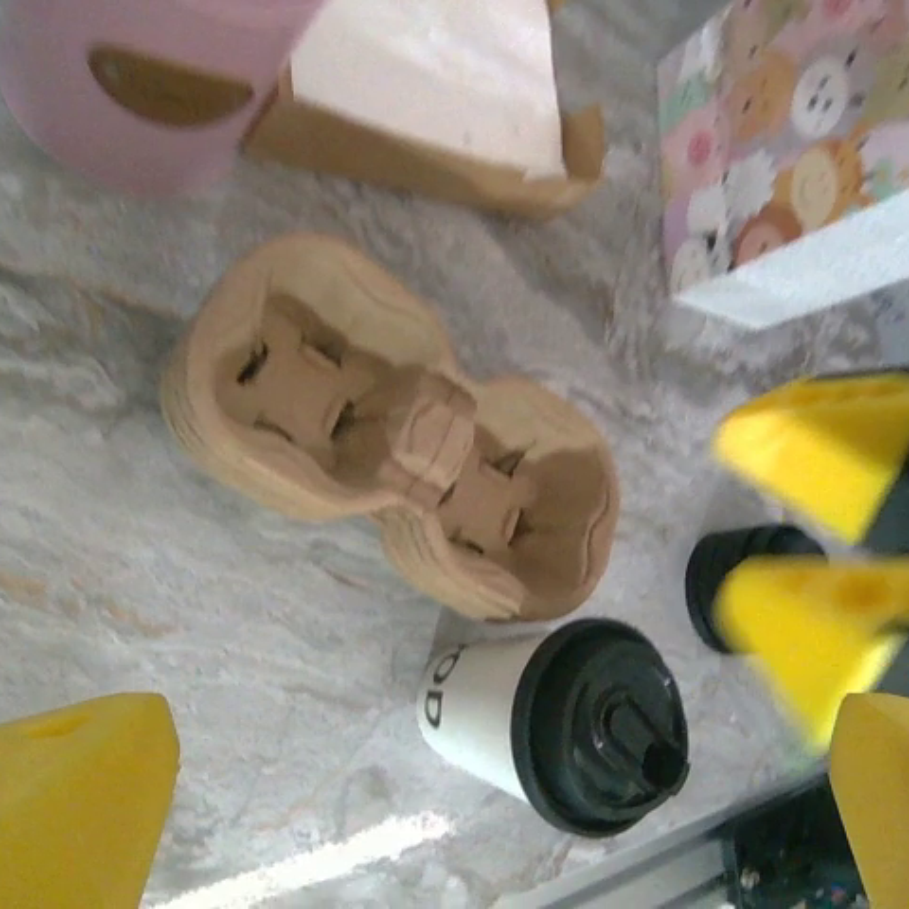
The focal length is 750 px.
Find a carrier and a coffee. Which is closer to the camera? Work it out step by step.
Carrier: pixel (385, 447), depth ≈ 31.9 cm
Coffee: pixel (555, 722), depth ≈ 28.9 cm
Compare the depths: 28.9 < 31.9
Answer: coffee
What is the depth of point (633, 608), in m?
0.490
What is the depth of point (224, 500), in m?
0.348
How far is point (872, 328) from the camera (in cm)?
75.2
